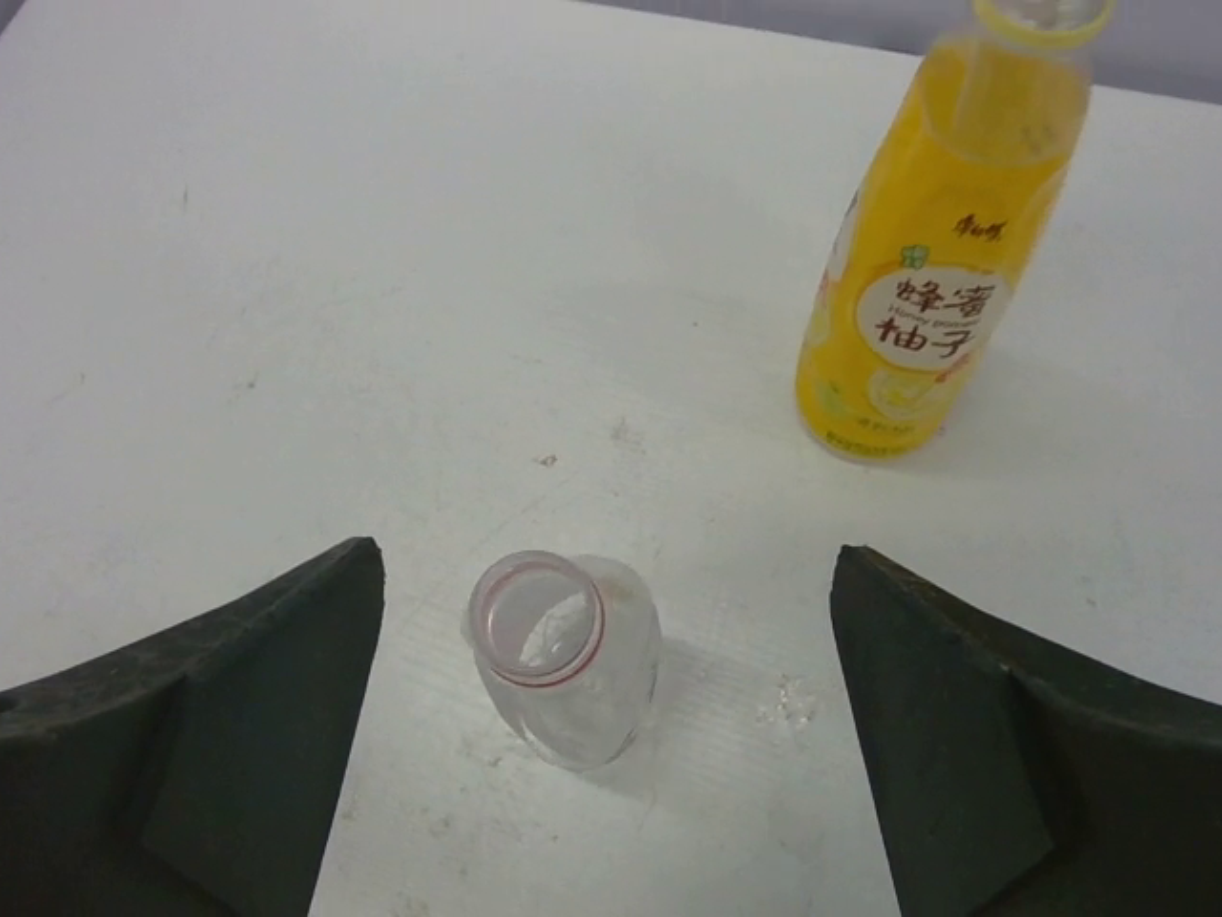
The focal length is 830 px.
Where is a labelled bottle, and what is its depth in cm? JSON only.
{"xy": [957, 195], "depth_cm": 22.5}
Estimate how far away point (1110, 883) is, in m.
0.067
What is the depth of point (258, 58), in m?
0.503
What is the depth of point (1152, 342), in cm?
37.6
